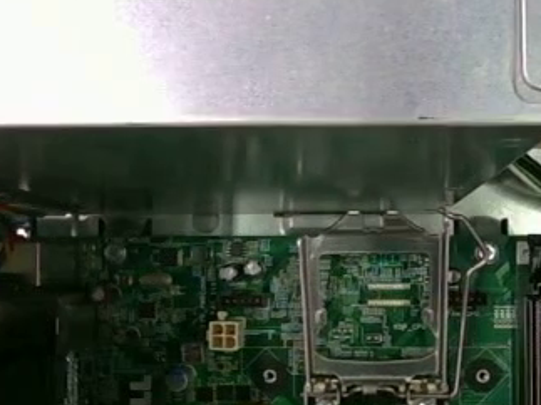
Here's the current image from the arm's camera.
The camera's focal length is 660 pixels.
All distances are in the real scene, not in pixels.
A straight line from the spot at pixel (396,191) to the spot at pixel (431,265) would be 4.8 cm long.
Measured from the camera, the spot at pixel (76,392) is 24.2 cm away.
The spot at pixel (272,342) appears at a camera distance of 23.4 cm.
